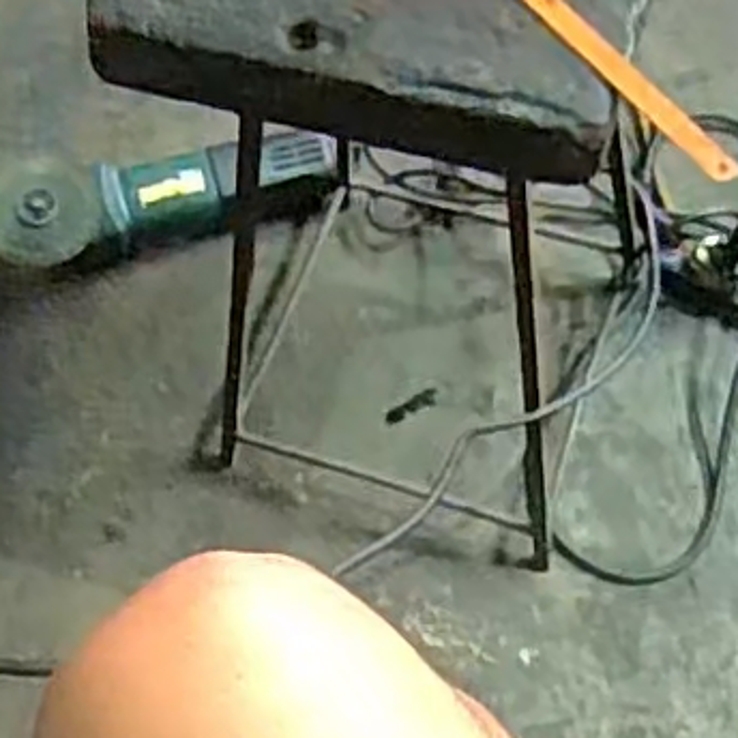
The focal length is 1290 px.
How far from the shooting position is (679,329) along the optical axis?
1.021 meters

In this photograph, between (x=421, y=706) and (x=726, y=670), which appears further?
(x=726, y=670)

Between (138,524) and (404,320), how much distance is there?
27.1 cm

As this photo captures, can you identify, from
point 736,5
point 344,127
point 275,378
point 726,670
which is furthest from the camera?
point 736,5

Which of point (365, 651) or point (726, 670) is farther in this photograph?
point (726, 670)

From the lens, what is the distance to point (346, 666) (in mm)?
387

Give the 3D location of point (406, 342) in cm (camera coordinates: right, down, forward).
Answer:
(3.0, -2.2, 105.0)

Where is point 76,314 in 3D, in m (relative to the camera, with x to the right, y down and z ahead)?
(-0.246, -0.046, 1.076)

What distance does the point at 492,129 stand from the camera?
1.962 ft

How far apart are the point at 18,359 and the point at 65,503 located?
0.456 feet

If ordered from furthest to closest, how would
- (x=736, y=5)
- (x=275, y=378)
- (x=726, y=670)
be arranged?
(x=736, y=5) → (x=275, y=378) → (x=726, y=670)

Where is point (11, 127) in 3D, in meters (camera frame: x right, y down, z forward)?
(-0.328, -0.222, 1.174)

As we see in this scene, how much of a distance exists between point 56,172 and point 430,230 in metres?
0.310

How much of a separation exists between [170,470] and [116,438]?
54 mm

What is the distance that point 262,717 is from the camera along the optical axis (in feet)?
1.171

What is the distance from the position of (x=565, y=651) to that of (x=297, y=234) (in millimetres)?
408

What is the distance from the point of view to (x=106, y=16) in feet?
1.919

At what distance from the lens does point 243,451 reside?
100.0cm

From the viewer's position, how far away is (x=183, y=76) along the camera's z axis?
598 mm

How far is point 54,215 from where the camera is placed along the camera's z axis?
100.1 centimetres

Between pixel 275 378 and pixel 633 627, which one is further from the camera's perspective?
pixel 275 378

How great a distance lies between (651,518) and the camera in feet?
3.173

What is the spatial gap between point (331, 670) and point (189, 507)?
0.623 metres
